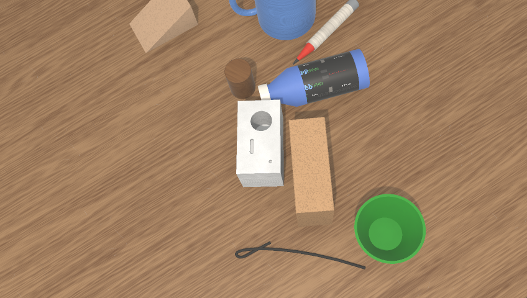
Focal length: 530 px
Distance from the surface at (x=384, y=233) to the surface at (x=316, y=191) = 13.4 centimeters
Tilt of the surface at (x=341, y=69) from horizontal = 13 degrees
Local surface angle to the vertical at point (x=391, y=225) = 90 degrees
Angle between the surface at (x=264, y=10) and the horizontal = 90 degrees
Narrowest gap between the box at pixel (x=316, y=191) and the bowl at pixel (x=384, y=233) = 2.8 centimeters
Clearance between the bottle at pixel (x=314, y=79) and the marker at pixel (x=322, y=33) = 2.0 centimeters
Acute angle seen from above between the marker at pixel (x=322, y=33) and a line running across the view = 46 degrees
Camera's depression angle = 71 degrees
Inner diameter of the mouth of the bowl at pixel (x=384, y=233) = 8.1 centimeters
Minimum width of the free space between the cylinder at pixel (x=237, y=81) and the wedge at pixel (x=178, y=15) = 11.6 centimeters
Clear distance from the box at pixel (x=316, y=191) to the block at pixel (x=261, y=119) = 1.2 centimeters
